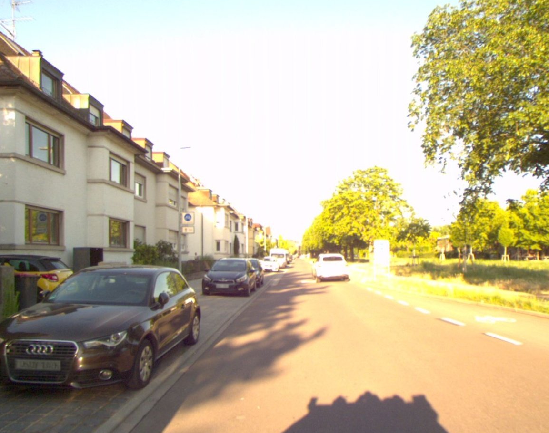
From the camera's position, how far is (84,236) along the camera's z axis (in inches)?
754

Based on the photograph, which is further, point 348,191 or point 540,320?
point 348,191

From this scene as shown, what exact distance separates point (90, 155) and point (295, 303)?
11.5 m

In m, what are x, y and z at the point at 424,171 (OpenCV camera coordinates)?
(4.82, -1.40, 13.64)

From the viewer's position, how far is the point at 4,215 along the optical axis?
14622 millimetres

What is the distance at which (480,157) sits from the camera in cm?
1440

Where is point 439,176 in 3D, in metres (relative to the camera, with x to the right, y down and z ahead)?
(5.45, -1.30, 14.05)

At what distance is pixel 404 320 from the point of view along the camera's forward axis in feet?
34.7

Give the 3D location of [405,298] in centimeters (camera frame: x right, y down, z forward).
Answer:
(494, 306, 1562)

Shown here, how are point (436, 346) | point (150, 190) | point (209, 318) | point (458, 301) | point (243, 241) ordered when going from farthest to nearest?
point (243, 241) → point (150, 190) → point (458, 301) → point (209, 318) → point (436, 346)

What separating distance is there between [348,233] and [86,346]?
52.2 m

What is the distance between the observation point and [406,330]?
919 centimetres

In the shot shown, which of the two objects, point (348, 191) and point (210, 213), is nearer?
point (210, 213)

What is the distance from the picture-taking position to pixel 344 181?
173 ft

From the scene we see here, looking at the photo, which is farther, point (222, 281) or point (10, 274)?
point (222, 281)

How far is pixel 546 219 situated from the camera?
58.9 metres

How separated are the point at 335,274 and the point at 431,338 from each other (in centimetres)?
1482

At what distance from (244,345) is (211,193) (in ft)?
147

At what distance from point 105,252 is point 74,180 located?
3270 millimetres

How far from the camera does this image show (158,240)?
28498 mm

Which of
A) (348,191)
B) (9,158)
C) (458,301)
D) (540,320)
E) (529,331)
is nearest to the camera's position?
(529,331)

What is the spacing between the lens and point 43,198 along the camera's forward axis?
16341mm

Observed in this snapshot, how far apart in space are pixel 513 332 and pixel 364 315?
3.98 meters
